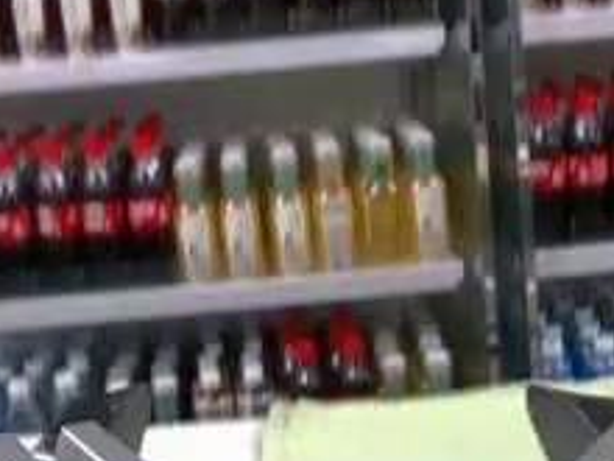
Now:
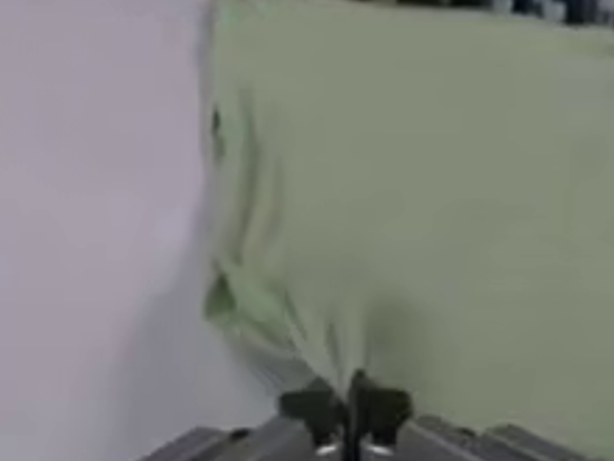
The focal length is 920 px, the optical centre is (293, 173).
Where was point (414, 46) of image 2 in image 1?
[444, 435]
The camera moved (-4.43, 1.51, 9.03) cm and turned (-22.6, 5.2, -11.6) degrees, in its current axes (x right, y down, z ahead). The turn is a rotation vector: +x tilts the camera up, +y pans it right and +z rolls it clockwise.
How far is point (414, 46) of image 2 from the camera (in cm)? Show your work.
Match in image 1: (444, 435)
Lens distortion: small
Corrected for the turn = (444, 435) rotated by (22.6, -5.2, 11.6) degrees = (338, 82)
Disparity in x = 338 - 414 = -76 px
Pixels from centre = 338 - 293 = 45 px
Depth = (focal length × move right - pixels from centre × move ahead) / disparity = (920 × (-4.43) - 45 × 9.03) / (-76) = (-4075.6 - 406.35) / (-76) = -4481.95 / (-76) = 59.0 cm
